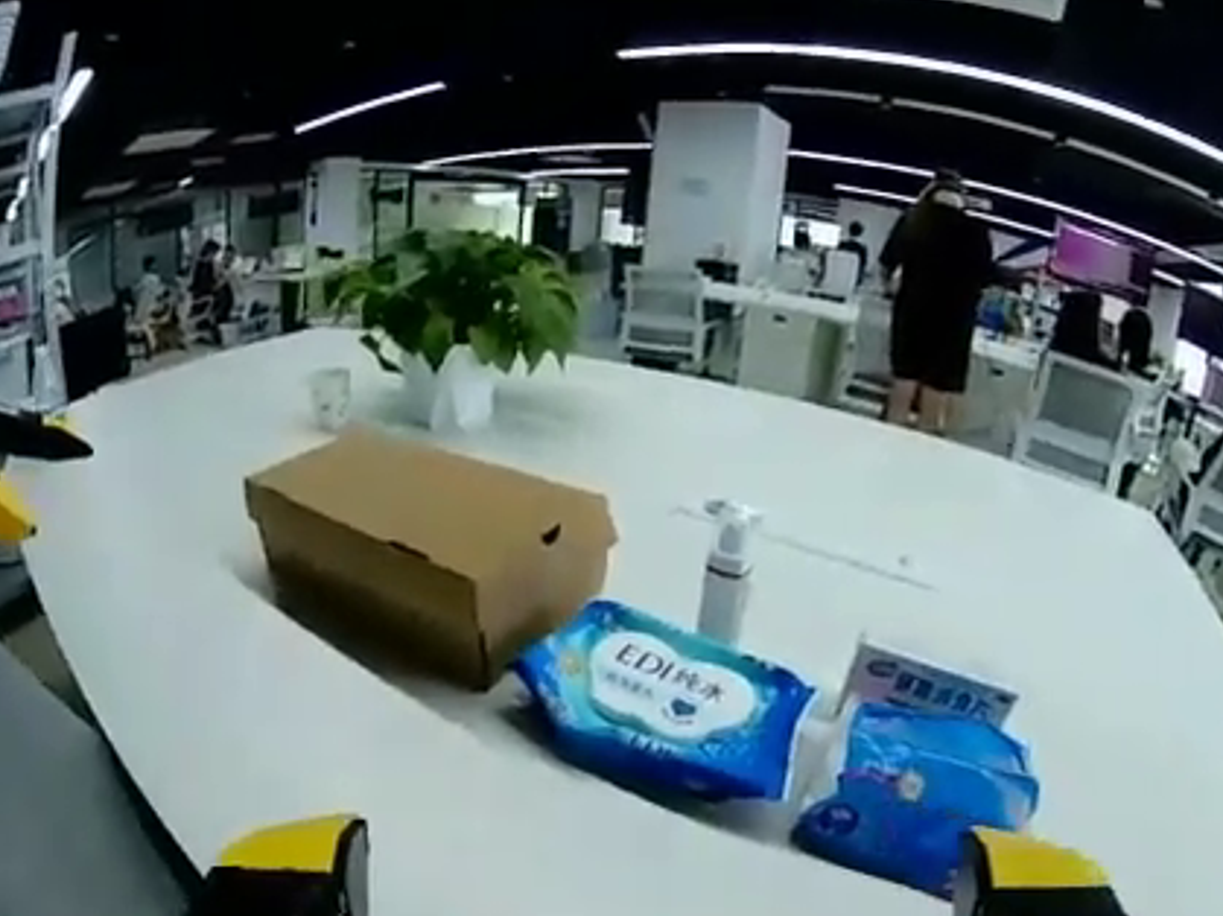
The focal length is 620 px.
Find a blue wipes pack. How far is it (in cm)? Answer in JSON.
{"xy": [652, 704], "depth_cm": 36.4}
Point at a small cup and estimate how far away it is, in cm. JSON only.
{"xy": [328, 389], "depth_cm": 83.3}
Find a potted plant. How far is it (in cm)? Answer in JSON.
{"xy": [459, 304], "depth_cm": 76.6}
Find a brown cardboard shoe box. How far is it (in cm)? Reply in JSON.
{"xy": [450, 558], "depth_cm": 37.6}
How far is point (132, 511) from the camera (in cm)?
56.7
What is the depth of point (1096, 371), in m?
1.958
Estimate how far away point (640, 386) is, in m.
1.179
